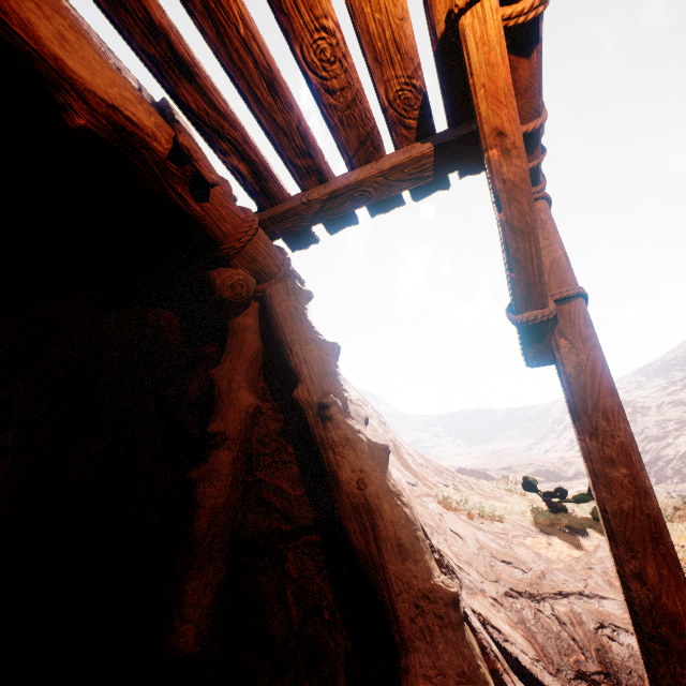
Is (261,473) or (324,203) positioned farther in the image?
(324,203)

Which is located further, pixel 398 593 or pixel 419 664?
pixel 398 593

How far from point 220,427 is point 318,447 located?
0.87 m

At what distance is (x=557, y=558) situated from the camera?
3.24 metres

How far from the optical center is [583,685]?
2.19m

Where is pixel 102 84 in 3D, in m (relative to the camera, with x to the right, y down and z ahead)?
(-1.37, -1.48, 1.96)

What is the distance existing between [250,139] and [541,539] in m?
4.70

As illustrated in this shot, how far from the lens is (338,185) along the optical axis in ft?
9.36

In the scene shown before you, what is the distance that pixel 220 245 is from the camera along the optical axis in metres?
2.85

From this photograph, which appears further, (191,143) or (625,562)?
(191,143)

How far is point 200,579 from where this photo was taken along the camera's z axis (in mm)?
2236

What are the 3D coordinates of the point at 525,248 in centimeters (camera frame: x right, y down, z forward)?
(109, -56, 204)

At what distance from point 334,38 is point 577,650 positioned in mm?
4359

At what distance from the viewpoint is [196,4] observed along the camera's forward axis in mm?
1990

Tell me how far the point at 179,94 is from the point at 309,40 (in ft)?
3.17

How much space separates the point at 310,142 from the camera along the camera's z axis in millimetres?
2658

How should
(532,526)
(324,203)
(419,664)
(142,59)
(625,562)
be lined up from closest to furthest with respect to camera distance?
(419,664)
(625,562)
(142,59)
(324,203)
(532,526)

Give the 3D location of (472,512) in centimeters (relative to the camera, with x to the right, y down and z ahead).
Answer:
(145, 191, 385)

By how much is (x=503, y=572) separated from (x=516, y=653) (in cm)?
77

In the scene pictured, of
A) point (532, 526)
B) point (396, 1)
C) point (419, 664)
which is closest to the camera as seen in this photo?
point (419, 664)

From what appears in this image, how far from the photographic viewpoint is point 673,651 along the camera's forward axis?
1.50 metres

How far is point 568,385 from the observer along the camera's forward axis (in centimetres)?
204

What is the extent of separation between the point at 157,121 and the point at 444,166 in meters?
2.04
